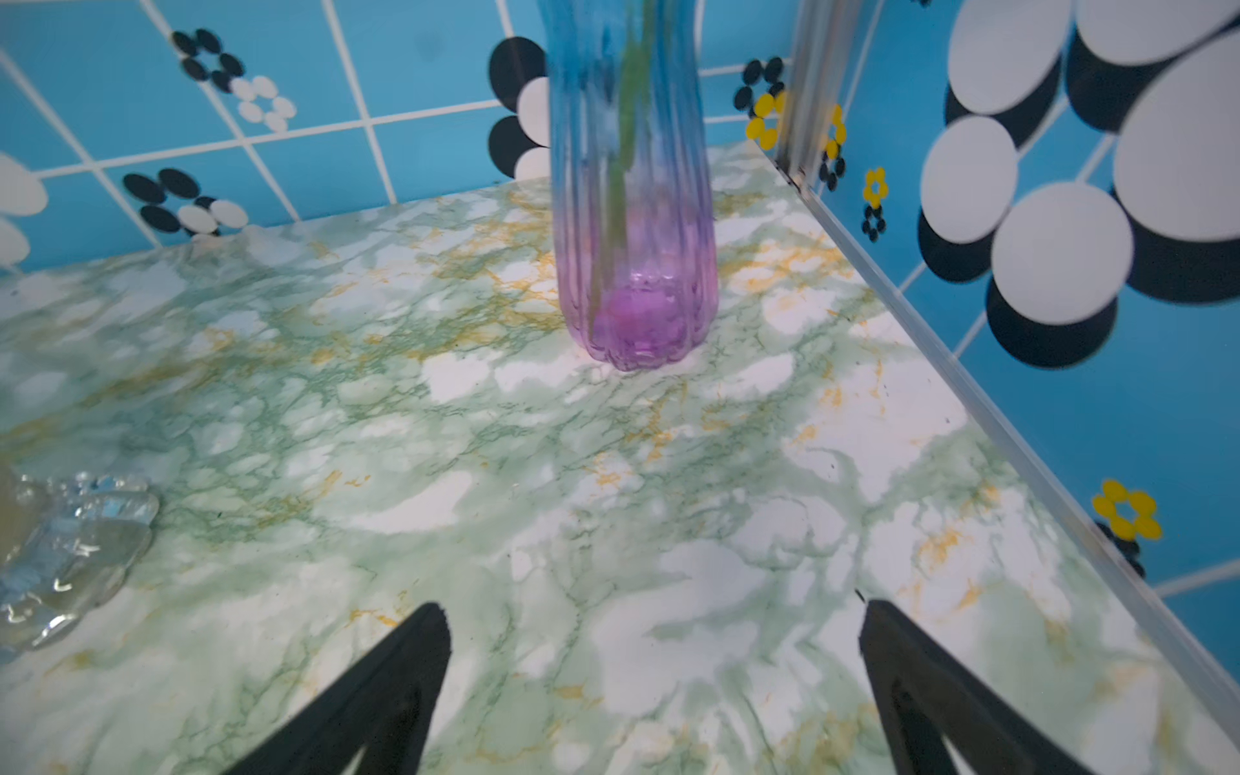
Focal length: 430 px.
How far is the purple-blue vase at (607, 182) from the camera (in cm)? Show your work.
Real span: about 8.5 cm
Edges: (550, 187), (709, 176)
Span in pixels = sqrt((709 - 550)^2 + (187 - 176)^2) = 159 px
Distance = focal length * real span / span in pixels = 430 * 8.5 / 159 = 23.0 cm
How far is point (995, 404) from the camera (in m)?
0.316
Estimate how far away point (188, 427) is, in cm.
27.3
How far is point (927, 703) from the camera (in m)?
0.073
